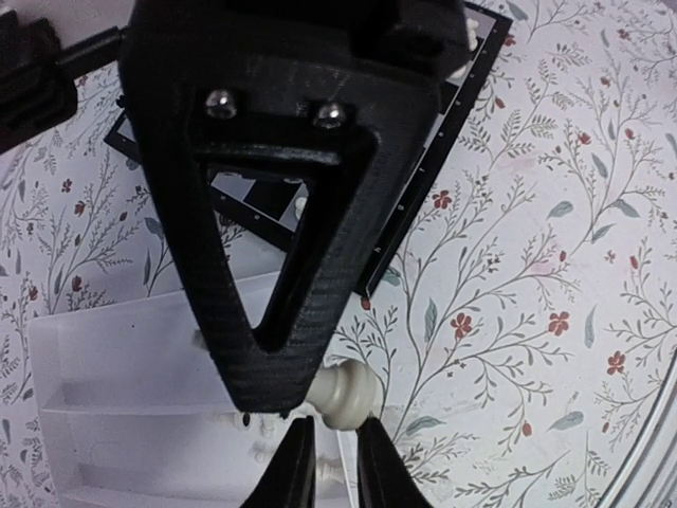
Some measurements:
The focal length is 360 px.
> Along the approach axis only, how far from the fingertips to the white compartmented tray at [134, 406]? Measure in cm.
10.0 centimeters
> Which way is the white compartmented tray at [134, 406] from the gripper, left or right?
left
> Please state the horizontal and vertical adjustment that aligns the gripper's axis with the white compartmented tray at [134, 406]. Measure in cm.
left: 16.2 centimeters, down: 13.1 centimeters
